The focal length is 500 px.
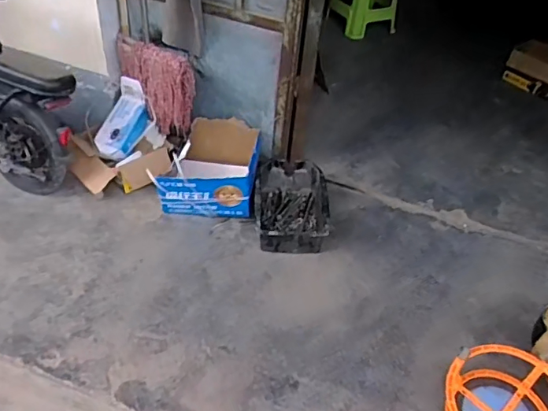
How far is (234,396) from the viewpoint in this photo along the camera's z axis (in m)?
1.32

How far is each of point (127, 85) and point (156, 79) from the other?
233 millimetres

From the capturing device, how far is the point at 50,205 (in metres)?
1.76

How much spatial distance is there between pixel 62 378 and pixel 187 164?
0.77m

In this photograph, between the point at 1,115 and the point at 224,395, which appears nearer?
the point at 224,395

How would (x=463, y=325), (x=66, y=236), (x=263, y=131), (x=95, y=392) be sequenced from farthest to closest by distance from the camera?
1. (x=263, y=131)
2. (x=66, y=236)
3. (x=463, y=325)
4. (x=95, y=392)

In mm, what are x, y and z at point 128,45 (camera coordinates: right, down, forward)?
(-496, -548, 1728)

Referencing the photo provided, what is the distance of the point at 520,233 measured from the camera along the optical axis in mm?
1795

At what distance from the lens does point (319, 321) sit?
1497 millimetres

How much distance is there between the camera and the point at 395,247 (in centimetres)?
167.1

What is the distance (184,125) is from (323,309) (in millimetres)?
764

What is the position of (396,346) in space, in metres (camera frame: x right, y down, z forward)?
(0.357, 0.411, 1.441)

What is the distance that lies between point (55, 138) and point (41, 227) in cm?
31.5

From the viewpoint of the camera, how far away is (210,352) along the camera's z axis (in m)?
1.40

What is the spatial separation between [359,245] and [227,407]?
72.9cm

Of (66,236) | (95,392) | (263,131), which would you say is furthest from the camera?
(263,131)

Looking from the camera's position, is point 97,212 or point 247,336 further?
point 97,212

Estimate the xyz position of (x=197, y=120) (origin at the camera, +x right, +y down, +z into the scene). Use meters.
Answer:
(-0.265, -0.295, 1.737)

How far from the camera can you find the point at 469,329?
4.770 ft

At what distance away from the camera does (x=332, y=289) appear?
5.169 feet

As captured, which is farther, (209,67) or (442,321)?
(209,67)

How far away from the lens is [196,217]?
1.74 m

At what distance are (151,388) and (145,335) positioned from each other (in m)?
0.16
